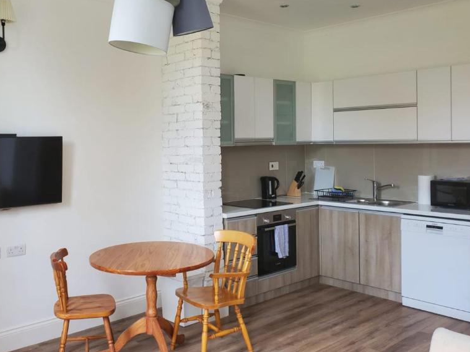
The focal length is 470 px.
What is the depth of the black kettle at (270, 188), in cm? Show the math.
Edge pixels: (269, 175), (269, 200)
Real size: about 27.9 cm
Size in pixels = 200 - 175 = 25 px
Depth = focal length * real size / size in pixels = 470 * 27.9 / 25 = 524.5 cm
